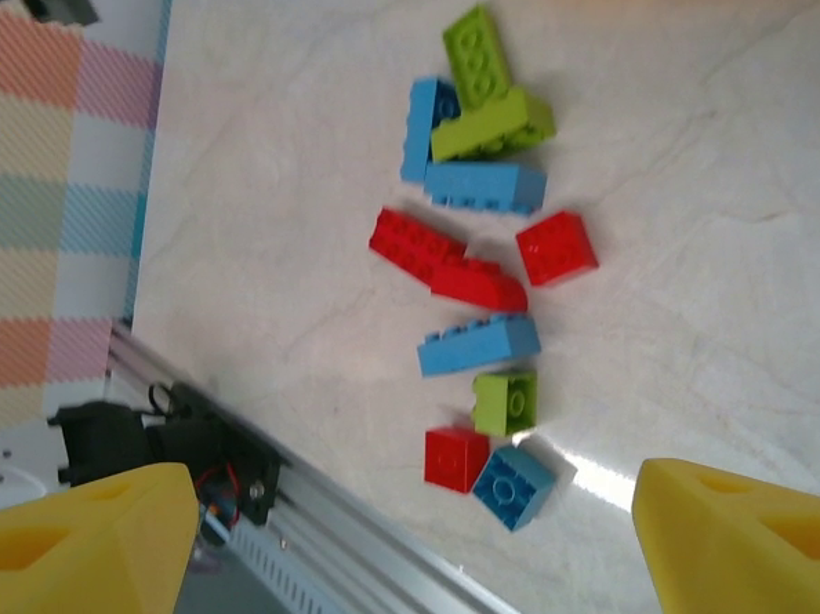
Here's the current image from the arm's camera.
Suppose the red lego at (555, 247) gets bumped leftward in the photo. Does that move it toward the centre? yes
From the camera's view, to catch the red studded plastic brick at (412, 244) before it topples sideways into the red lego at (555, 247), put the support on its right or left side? right
